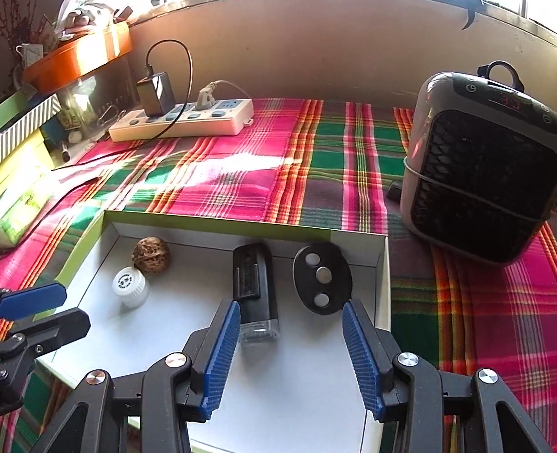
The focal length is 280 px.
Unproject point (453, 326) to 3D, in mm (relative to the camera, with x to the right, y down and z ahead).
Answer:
(119, 67, 154)

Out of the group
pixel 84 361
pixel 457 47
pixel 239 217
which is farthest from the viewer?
pixel 457 47

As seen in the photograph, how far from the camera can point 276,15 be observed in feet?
1.297

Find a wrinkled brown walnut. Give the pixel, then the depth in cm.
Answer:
(151,254), 19.4 cm

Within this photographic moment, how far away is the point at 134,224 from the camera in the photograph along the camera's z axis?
225mm

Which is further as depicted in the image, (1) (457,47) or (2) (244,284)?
(1) (457,47)

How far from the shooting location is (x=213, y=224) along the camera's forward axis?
0.201 m

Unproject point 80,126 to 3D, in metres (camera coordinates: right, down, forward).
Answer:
(-0.423, -0.216, 0.460)

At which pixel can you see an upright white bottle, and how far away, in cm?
(131, 286), 18.1 cm

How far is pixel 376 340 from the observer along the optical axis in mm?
84

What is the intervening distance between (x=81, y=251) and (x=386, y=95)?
1.668 ft

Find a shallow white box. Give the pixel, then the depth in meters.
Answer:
(306,408), 0.134 meters

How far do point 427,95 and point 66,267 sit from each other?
0.295 m

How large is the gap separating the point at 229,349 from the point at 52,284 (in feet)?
0.483

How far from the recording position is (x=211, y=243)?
0.711 ft

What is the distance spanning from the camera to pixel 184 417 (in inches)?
2.38

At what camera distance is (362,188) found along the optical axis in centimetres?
26.2

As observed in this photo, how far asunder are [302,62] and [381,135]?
231mm

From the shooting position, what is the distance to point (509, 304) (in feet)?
0.508

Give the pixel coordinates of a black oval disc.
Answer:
(323, 279)

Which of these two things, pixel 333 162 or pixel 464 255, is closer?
pixel 464 255
